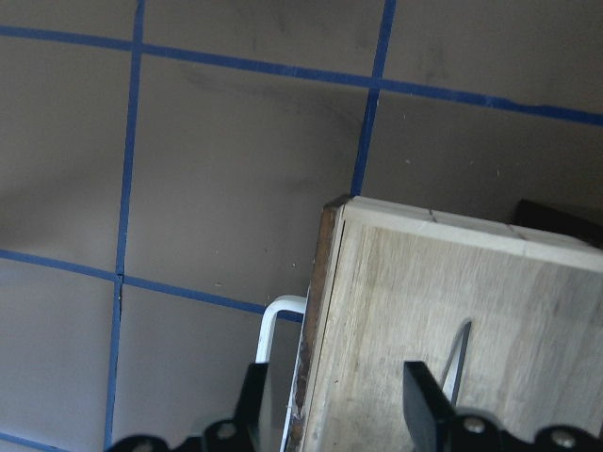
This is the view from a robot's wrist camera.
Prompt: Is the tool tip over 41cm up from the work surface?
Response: no

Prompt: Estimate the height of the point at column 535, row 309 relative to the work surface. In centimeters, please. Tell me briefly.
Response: It's 12.8cm up.

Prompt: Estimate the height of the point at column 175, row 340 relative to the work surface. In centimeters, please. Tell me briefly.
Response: It's 0.0cm up.

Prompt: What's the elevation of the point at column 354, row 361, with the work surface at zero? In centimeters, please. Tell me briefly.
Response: Its height is 11.5cm.

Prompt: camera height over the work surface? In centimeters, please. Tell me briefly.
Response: It's 43.5cm up.

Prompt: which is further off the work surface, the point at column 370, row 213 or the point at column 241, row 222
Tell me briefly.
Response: It's the point at column 370, row 213.

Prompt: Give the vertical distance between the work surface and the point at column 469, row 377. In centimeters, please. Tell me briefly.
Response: Its height is 12.5cm.

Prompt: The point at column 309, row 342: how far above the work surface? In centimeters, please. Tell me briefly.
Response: It's 17.9cm up.

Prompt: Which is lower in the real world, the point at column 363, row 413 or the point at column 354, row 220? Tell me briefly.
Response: The point at column 363, row 413 is lower.

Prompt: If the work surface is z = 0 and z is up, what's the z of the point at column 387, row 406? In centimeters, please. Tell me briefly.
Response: Its height is 11.9cm.

